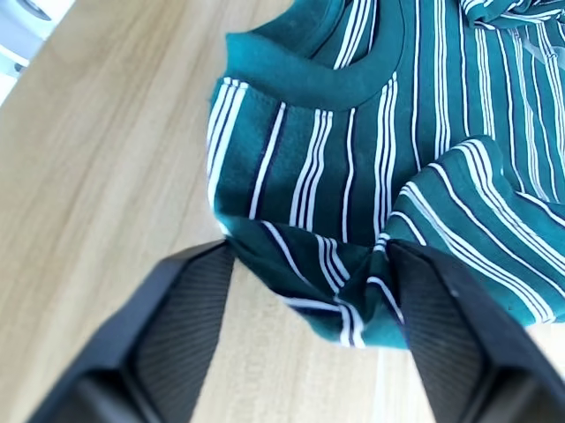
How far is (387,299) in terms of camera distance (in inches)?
3.57

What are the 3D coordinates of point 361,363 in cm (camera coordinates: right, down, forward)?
(2.7, 5.2, 10.1)

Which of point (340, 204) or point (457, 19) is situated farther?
point (457, 19)

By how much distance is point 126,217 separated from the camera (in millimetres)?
93

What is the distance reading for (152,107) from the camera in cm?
10.2

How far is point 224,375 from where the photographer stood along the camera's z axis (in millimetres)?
90

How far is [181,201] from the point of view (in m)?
0.098

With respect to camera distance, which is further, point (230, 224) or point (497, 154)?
point (497, 154)

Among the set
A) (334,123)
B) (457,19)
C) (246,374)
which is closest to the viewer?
(246,374)

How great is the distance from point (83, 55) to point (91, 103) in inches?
0.79

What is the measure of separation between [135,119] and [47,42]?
4.0cm

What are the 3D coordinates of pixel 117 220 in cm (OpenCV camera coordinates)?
(-5.8, -0.2, 9.2)

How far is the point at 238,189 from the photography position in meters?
0.101

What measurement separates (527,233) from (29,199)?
0.214 meters

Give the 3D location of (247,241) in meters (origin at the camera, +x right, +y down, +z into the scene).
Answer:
(-0.014, 0.005, 0.093)

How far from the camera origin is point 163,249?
93 millimetres

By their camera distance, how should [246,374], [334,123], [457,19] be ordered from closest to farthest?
[246,374] < [334,123] < [457,19]

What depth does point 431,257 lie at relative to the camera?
0.073 metres

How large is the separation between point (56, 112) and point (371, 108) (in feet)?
0.428

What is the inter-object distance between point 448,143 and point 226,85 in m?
0.120

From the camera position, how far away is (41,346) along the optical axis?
7.4 cm

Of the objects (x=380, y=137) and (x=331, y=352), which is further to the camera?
(x=380, y=137)

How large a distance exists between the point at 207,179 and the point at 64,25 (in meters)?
0.079
